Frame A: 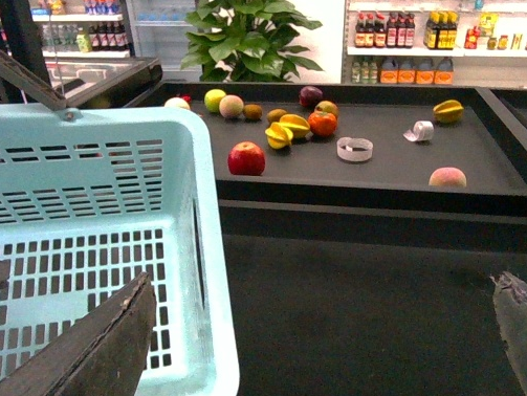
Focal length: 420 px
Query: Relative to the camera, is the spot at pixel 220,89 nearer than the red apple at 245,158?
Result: no
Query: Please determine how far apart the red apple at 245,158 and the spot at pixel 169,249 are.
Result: approx. 0.536 m
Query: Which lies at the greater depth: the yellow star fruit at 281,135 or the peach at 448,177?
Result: the yellow star fruit
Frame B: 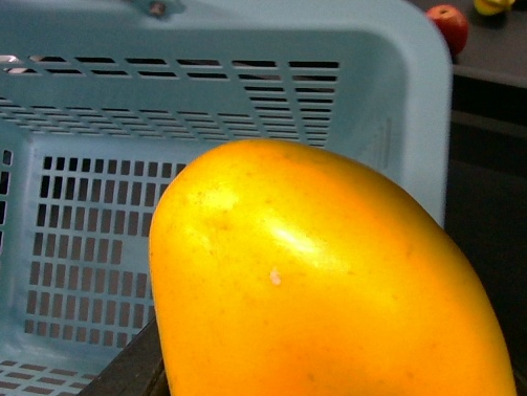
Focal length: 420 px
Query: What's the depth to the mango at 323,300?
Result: approx. 0.060 m
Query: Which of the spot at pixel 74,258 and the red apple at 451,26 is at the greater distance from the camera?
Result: the red apple at 451,26
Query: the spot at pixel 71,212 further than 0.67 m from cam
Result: no
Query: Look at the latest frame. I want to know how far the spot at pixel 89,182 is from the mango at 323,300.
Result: approx. 0.388 m
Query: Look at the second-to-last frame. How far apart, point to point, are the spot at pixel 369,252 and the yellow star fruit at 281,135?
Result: approx. 0.519 m
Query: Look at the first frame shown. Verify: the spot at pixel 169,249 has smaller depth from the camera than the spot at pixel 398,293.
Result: yes
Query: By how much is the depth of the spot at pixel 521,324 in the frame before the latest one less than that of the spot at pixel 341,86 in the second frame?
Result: 0.136 m
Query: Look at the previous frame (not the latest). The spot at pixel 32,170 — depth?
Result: approx. 0.433 m
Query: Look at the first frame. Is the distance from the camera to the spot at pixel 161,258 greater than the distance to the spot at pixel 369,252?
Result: no
